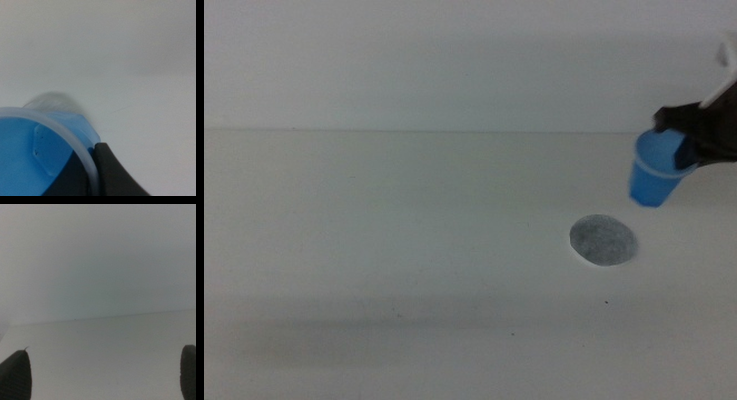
Input: Is the cup located at (7, 155) more distant from the camera than 10 centimeters? Yes or no?
Output: yes
Input: distance camera the spot at (170, 38)
Output: I'd estimate 24.7 centimeters.
Input: How far is the spot at (152, 185) from where the picture was taken?
Output: About 23.7 centimeters from the camera.
Input: i need the depth for the spot at (177, 37)
Output: I'd estimate 24.7 centimeters.
Input: What's the depth of the spot at (103, 32) in this frame?
Output: About 25.5 centimeters.
Input: distance camera the spot at (90, 30)
Output: It's 25.7 centimeters away.
